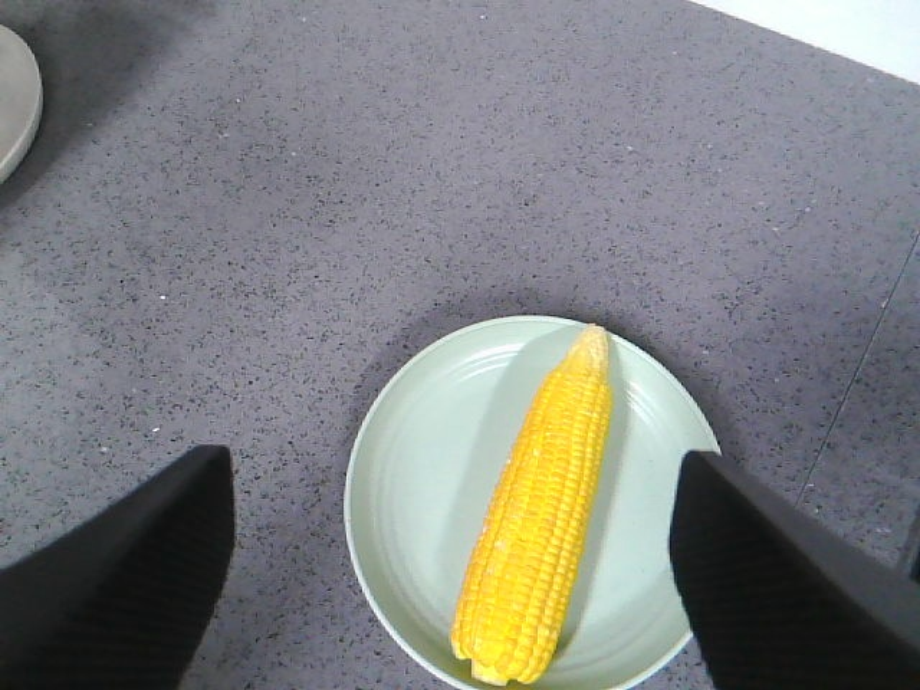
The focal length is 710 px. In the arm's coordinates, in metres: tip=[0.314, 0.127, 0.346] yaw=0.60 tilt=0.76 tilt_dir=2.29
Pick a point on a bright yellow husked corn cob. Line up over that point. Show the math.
Bright yellow husked corn cob: pixel (522, 568)
Spot straight below the gripper: (505, 569)
Error right in the image ≈ 0.007 m
Error up in the image ≈ 0.000 m
Image right, in the arm's axes = (cos(yaw), sin(yaw)) = (cos(0.60), sin(0.60)) = (0.825, 0.565)
Image up, in the arm's axes = (-sin(yaw), cos(yaw)) = (-0.565, 0.825)
Move = error right × image right + error up × image up = 0.007 × (0.825, 0.565) + 0.000 × (-0.565, 0.825) = (0.006, 0.004) m
Target = tip + move = (0.314, 0.127) + (0.006, 0.004) = (0.320, 0.131) m
Distance to move = √(0.006² + 0.004²) = 0.007 m
Lined up to begin with (within 0.02 m)? 0.007 < 0.02, so yes
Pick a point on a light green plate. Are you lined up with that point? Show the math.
Light green plate: pixel (439, 430)
Spot straight below the gripper: (505, 569)
Error right in the image ≈ -0.038 m
Error up in the image ≈ 0.076 m
Image right, in the arm's axes = (cos(yaw), sin(yaw)) = (cos(0.60), sin(0.60)) = (0.825, 0.565)
Image up, in the arm's axes = (-sin(yaw), cos(yaw)) = (-0.565, 0.825)
Move = error right × image right + error up × image up = -0.038 × (0.825, 0.565) + 0.076 × (-0.565, 0.825) = (-0.074, 0.041) m
Target = tip + move = (0.314, 0.127) + (-0.074, 0.041) = (0.240, 0.168) m
Distance to move = √((-0.074)² + 0.041²) = 0.085 m
Lined up (within 0.02 m)? 0.085 ≥ 0.02, so no
